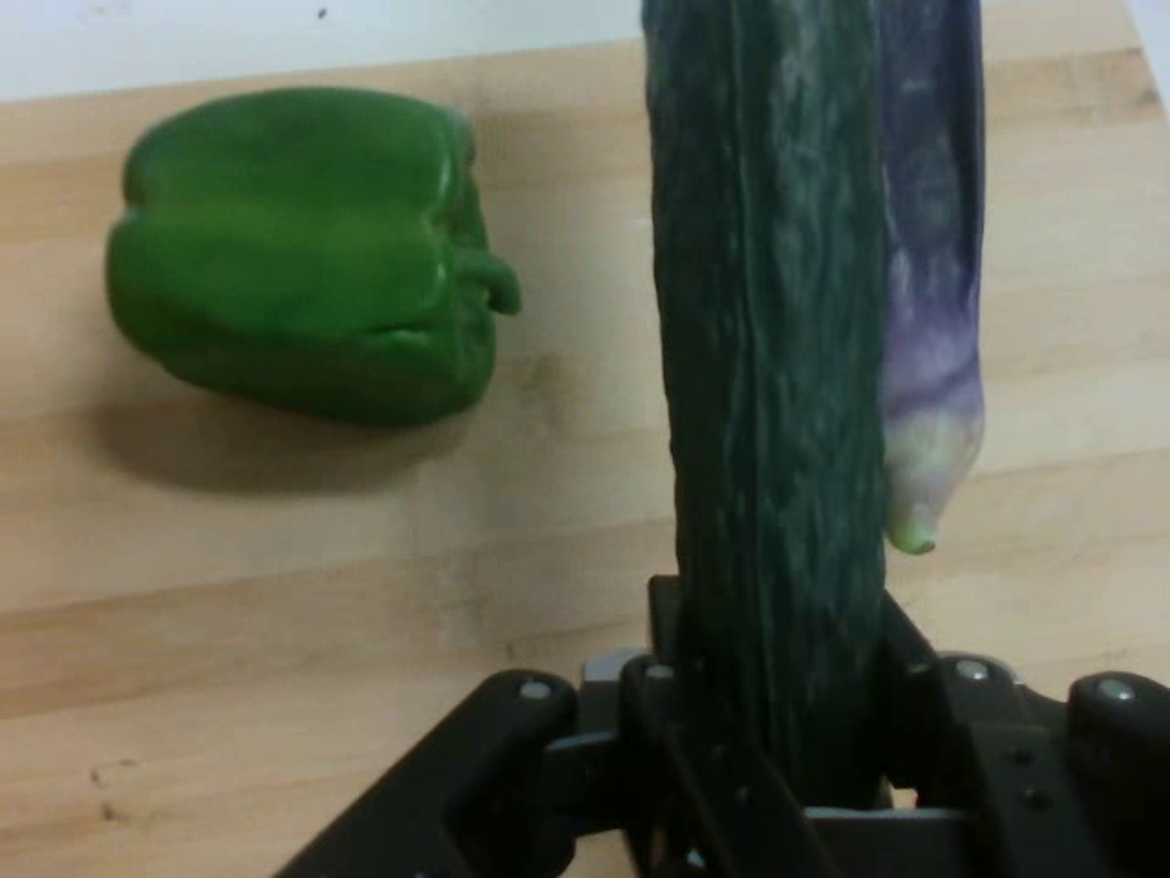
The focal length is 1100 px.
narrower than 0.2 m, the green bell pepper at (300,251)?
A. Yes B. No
A.
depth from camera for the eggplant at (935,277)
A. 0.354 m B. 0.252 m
B.
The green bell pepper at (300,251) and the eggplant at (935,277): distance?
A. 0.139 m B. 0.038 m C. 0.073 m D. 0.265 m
A.
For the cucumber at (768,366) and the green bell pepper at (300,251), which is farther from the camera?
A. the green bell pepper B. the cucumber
A.
